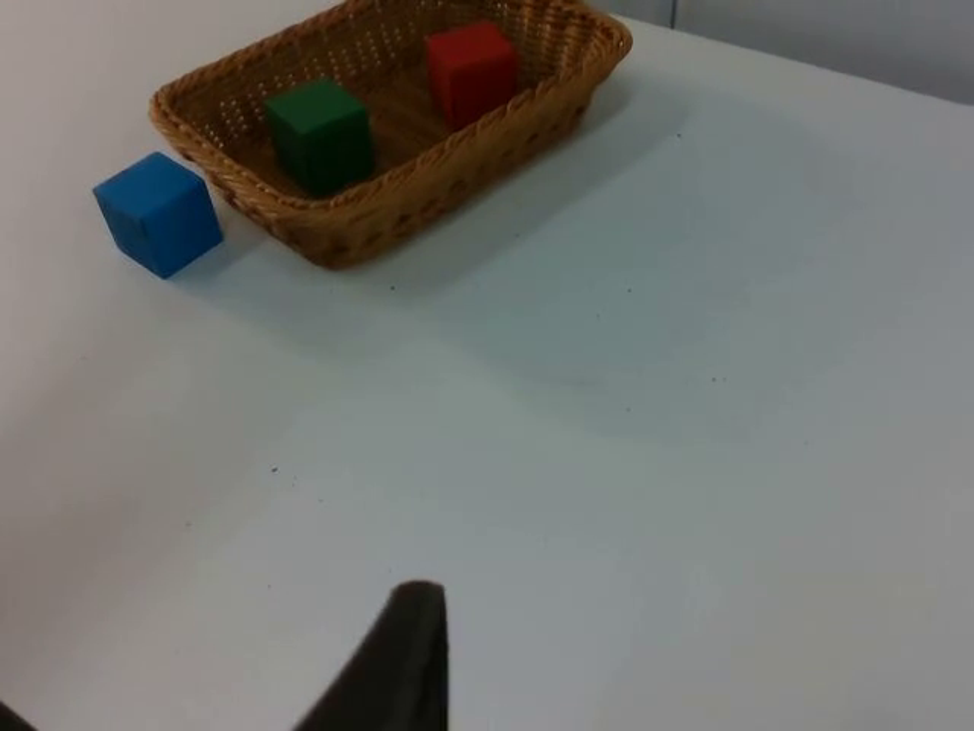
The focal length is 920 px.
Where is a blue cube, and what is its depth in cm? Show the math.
Position in the image: (157, 206)
Opposite edges: (133, 166), (189, 262)
Size in the image = √((189 - 133)² + (262 - 166)²) = 111 px
Actual size ≈ 6.7 cm
Distance from the camera = focal length · actual size / size in the image = 920 · 6.7 / 111 = 55.5 cm
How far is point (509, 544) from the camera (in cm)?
45.1
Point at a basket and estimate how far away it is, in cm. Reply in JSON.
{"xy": [362, 44], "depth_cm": 68.9}
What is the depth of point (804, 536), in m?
0.45
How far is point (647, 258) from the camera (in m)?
0.58
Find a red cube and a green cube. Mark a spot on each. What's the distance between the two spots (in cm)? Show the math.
Red cube: pixel (472, 60), depth ≈ 62.6 cm
Green cube: pixel (320, 122), depth ≈ 58.4 cm
Gap across the image ≈ 10.9 cm
Depth gap = 62.6 - 58.4 = 4.2 cm
Distance = √(gap across the image² + depth gap²) = √(10.9² + 4.2²) = 11.7 cm
